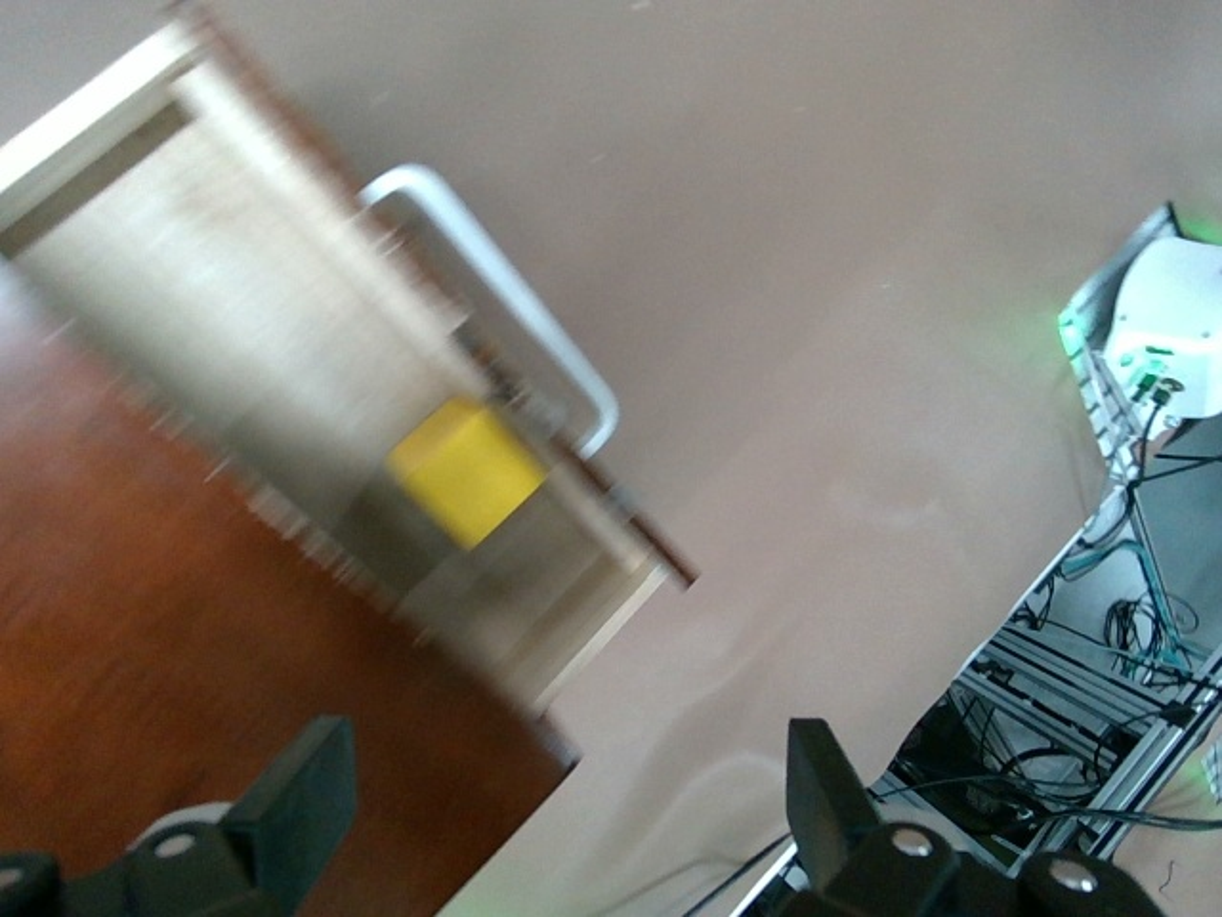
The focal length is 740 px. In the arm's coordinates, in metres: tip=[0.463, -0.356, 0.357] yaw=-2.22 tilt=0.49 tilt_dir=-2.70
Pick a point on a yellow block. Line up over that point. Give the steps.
Yellow block: pixel (461, 463)
Going straight down, the gripper lands at: (391, 467)
Gap right in the picture ~ 0.029 m
Gap up in the picture ~ 0.005 m
Picture right, in the arm's axes = (cos(yaw), sin(yaw)) = (cos(-2.22), sin(-2.22)) = (-0.605, -0.797)
Picture up, in the arm's axes = (-sin(yaw), cos(yaw)) = (0.797, -0.605)
Move = gap right * picture right + gap up * picture up = 0.029 * (-0.605, -0.797) + 0.005 * (0.797, -0.605) = (-0.014, -0.026) m
Target = tip + move = (0.463, -0.356) + (-0.014, -0.026) = (0.449, -0.382) m
Length of the move = sqrt((-0.014)**2 + (-0.026)**2) = 0.030 m
Lined up to begin with (within 0.02 m)? 0.030 >= 0.02, so no
